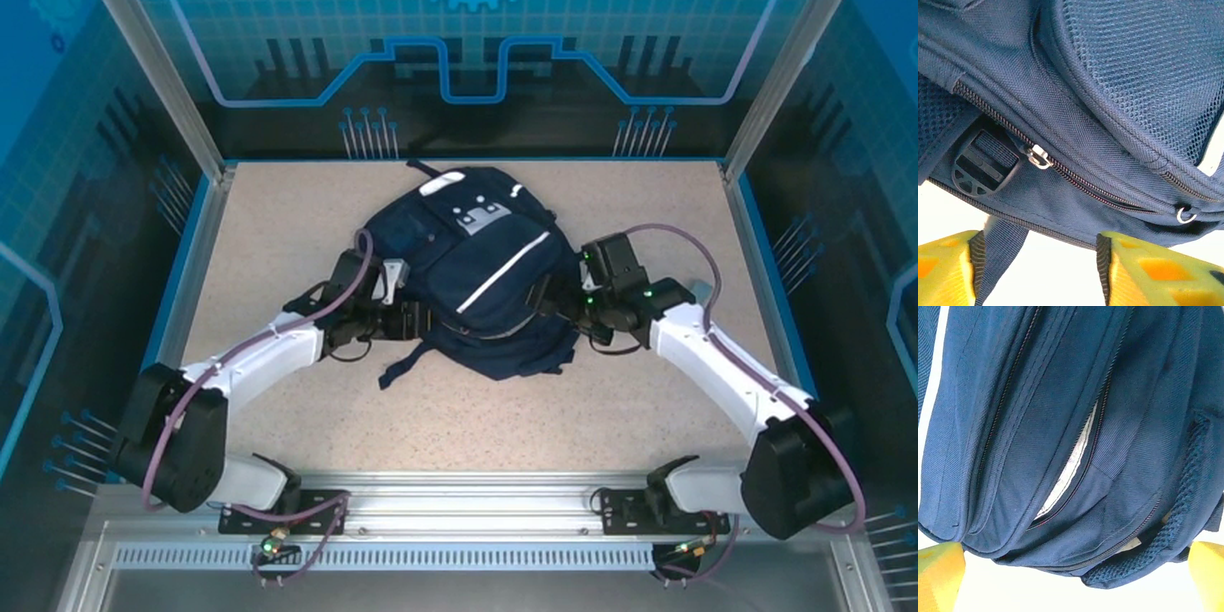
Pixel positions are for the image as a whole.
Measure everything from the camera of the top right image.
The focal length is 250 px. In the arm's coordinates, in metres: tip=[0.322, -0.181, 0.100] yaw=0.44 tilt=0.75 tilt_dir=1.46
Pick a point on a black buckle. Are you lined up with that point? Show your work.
Black buckle: pixel (984, 168)
Where the gripper would land, going straight down: (984, 218)
Offset right in the image ≈ -0.013 m
Offset up in the image ≈ 0.031 m
Image right, in the arm's axes = (cos(yaw), sin(yaw)) = (cos(0.44), sin(0.44)) = (0.905, 0.426)
Image up, in the arm's axes = (-sin(yaw), cos(yaw)) = (-0.426, 0.905)
Move = offset right × image right + offset up × image up = -0.013 × (0.905, 0.426) + 0.031 × (-0.426, 0.905) = (-0.025, 0.023) m
Goal = tip + move = (0.322, -0.181) + (-0.025, 0.023) = (0.297, -0.158) m
Distance to move = √((-0.025)² + 0.023²) = 0.034 m
Lined up (within 0.02 m)? 0.034 ≥ 0.02, so no
